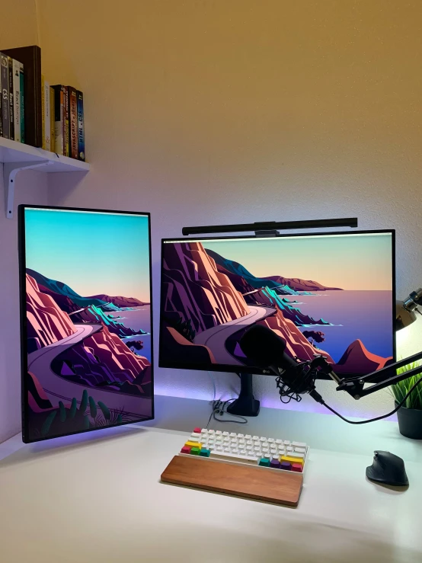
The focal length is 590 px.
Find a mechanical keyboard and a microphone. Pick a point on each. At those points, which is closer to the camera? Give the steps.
Mechanical keyboard: at (246, 449), depth ≈ 141.8 cm
Microphone: at (279, 362), depth ≈ 115.1 cm
Comparison: 115.1 < 141.8
Answer: microphone
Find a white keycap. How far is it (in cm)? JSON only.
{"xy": [234, 456], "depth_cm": 139.6}
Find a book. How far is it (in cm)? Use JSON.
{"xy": [11, 99], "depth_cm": 154.5}
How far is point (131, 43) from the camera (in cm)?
183.3
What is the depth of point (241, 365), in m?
1.646
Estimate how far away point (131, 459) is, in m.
1.431
